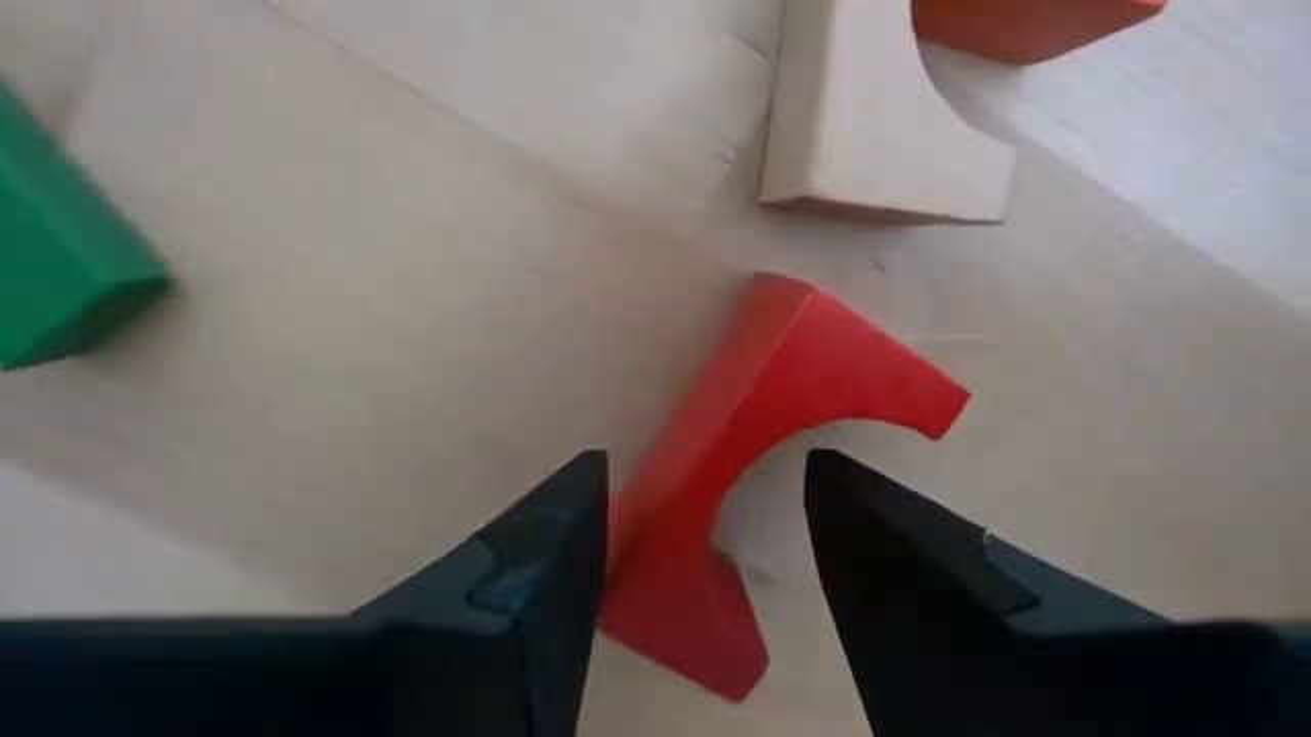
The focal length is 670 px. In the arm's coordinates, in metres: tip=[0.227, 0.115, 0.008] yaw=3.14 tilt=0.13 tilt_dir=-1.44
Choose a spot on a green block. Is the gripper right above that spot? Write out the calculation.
Green block: pixel (85, 277)
Going straight down, the gripper lands at: (717, 479)
Error right in the picture: about -0.098 m
Error up in the picture: about 0.033 m
Picture right, in the arm's axes = (cos(yaw), sin(yaw)) = (cos(3.14), sin(3.14)) = (-1.000, 0.002)
Picture up, in the arm's axes = (-sin(yaw), cos(yaw)) = (-0.002, -1.000)
Move = error right * picture right + error up * picture up = -0.098 * (-1.000, 0.002) + 0.033 * (-0.002, -1.000) = (0.098, -0.033) m
Target = tip + move = (0.227, 0.115) + (0.098, -0.033) = (0.325, 0.082) m
Distance to move = sqrt(0.098^2 + (-0.033)^2) = 0.103 m
Lined up (within 0.02 m)? 0.103 >= 0.02, so no
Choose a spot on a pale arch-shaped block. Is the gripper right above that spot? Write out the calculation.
Pale arch-shaped block: pixel (875, 154)
Going straight down, the gripper lands at: (717, 479)
Error right in the picture: about 0.019 m
Error up in the picture: about 0.050 m
Picture right, in the arm's axes = (cos(yaw), sin(yaw)) = (cos(3.14), sin(3.14)) = (-1.000, 0.002)
Picture up, in the arm's axes = (-sin(yaw), cos(yaw)) = (-0.002, -1.000)
Move = error right * picture right + error up * picture up = 0.019 * (-1.000, 0.002) + 0.050 * (-0.002, -1.000) = (-0.019, -0.050) m
Target = tip + move = (0.227, 0.115) + (-0.019, -0.050) = (0.208, 0.065) m
Distance to move = sqrt((-0.019)^2 + (-0.050)^2) = 0.053 m
Lined up (within 0.02 m)? 0.053 >= 0.02, so no
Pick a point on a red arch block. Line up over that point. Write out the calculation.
Red arch block: pixel (808, 369)
Going straight down, the gripper lands at: (717, 479)
Error right in the picture: about 0.011 m
Error up in the picture: about 0.021 m
Picture right, in the arm's axes = (cos(yaw), sin(yaw)) = (cos(3.14), sin(3.14)) = (-1.000, 0.002)
Picture up, in the arm's axes = (-sin(yaw), cos(yaw)) = (-0.002, -1.000)
Move = error right * picture right + error up * picture up = 0.011 * (-1.000, 0.002) + 0.021 * (-0.002, -1.000) = (-0.011, -0.021) m
Target = tip + move = (0.227, 0.115) + (-0.011, -0.021) = (0.216, 0.094) m
Distance to move = sqrt((-0.011)^2 + (-0.021)^2) = 0.024 m
Already lined up (within 0.02 m)? 0.024 >= 0.02, so no
